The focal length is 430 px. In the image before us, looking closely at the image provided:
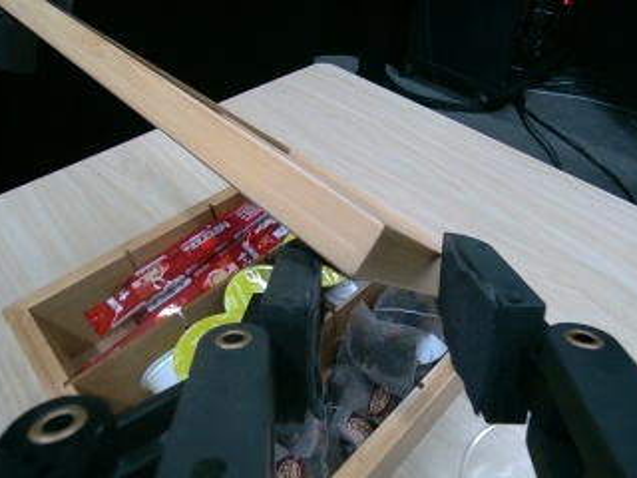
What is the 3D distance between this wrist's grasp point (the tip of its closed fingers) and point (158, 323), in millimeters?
201

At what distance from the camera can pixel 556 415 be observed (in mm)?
65

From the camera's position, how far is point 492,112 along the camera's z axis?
1754 millimetres

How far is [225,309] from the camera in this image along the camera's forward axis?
279 millimetres

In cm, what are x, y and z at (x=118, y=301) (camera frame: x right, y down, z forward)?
(-12.6, 4.0, 28.2)

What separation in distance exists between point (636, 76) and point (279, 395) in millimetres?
1976

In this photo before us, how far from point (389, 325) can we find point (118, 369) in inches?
6.50

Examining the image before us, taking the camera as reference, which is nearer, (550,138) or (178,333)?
(178,333)

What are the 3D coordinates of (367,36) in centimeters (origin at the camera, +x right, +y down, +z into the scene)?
(18.3, -75.0, 159.2)

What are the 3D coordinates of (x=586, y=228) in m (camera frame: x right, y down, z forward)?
(0.272, -0.011, 0.421)

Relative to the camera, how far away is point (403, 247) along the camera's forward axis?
0.091m

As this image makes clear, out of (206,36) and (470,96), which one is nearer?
(206,36)

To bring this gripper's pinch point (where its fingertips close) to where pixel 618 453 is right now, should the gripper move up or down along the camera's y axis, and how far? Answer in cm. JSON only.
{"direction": "down", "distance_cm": 1.7}

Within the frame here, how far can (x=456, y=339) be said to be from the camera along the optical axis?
89mm

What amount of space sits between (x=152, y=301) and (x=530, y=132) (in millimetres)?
1718

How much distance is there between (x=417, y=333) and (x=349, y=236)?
0.207m

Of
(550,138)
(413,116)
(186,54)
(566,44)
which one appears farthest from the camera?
(566,44)

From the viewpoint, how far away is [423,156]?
1.677 ft

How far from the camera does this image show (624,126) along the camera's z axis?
1681mm

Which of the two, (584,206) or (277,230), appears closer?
(277,230)

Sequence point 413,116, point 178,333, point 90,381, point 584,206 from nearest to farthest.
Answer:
1. point 90,381
2. point 178,333
3. point 584,206
4. point 413,116

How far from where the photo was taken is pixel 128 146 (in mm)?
537

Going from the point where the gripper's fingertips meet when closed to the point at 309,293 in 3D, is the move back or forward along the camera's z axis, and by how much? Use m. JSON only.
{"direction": "back", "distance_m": 0.036}

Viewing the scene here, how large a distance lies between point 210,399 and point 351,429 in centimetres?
21.8

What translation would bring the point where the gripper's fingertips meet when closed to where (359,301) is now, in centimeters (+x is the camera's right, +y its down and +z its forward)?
(1.0, 3.2, 15.1)

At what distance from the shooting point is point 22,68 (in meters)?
0.199

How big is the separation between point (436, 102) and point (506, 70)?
28.6 cm
